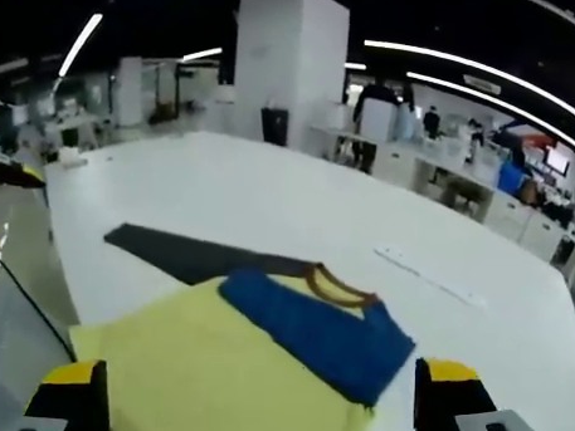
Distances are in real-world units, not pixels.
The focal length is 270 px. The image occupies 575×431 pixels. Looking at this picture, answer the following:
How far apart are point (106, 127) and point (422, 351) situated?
6.450 metres

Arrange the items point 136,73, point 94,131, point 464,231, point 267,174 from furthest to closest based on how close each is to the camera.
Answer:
point 136,73 → point 94,131 → point 267,174 → point 464,231

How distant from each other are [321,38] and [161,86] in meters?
4.892

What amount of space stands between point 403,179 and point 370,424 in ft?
7.776

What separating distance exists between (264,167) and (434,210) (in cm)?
70.4

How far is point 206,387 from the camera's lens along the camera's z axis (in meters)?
0.257

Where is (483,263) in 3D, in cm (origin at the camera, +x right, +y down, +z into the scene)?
(57.7, 11.6, 61.4)

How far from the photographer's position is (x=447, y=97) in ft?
19.731

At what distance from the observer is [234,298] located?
1.304 ft

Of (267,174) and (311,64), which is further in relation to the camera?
(311,64)

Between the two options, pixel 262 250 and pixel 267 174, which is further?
pixel 267 174

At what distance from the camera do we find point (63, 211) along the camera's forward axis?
1.978ft

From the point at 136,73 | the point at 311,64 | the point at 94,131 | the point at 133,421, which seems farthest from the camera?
the point at 136,73

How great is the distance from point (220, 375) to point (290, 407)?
0.095 m

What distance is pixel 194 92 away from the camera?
642.4 centimetres

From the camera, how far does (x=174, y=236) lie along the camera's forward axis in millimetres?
550

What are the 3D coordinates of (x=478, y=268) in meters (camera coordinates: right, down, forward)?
(0.534, 0.125, 0.588)

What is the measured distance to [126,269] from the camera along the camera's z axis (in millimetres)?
429

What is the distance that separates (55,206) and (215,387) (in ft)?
2.646

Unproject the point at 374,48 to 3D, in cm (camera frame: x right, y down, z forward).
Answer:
(208.3, -391.0, 507.3)

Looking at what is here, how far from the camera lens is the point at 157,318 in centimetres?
33.6

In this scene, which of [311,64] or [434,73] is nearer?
[311,64]

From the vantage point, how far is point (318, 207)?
0.777 meters
